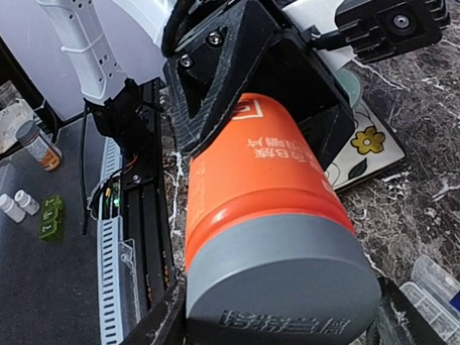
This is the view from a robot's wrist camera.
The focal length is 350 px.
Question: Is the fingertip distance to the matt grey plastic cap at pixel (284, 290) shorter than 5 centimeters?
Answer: yes

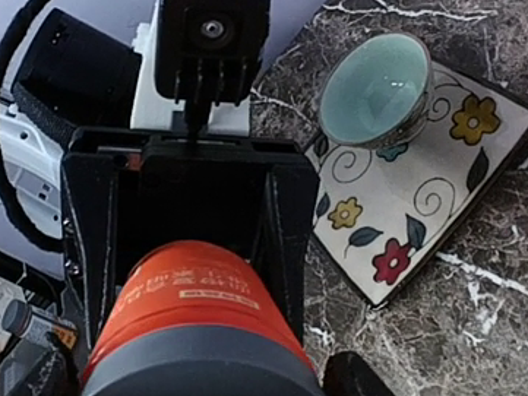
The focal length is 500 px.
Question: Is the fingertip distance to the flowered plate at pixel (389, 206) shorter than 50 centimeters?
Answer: yes

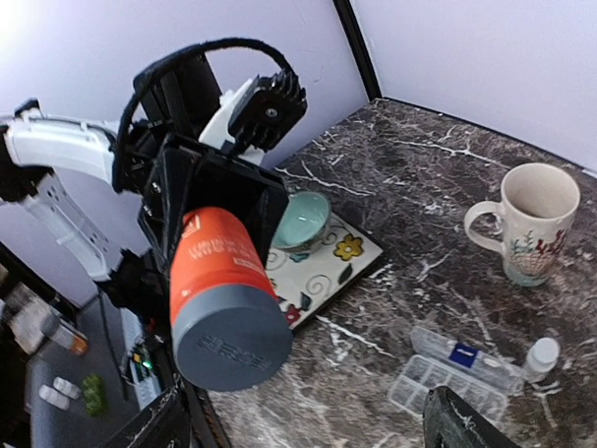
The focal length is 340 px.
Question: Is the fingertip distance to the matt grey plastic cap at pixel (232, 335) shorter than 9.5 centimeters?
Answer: yes

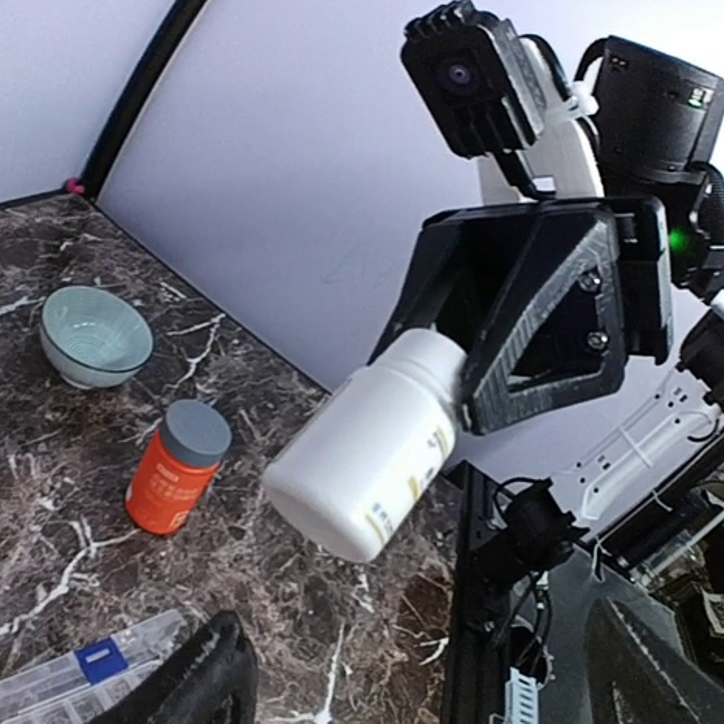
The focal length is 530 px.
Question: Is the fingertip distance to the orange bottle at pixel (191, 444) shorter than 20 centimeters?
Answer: no

